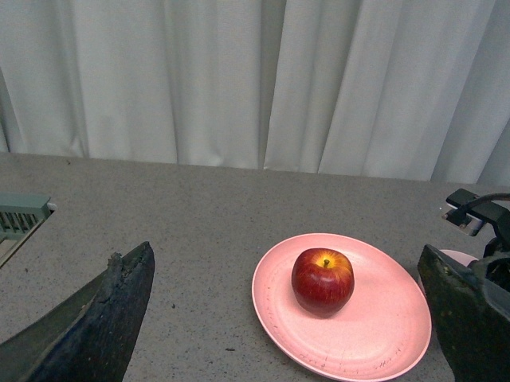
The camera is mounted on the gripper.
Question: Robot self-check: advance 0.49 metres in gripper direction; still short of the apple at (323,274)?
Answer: no

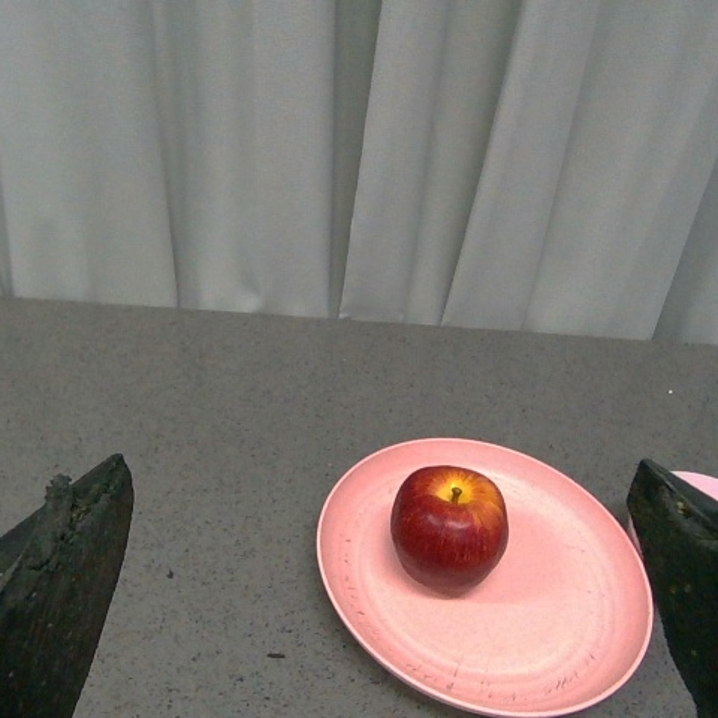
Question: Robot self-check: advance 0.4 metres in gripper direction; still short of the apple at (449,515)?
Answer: no

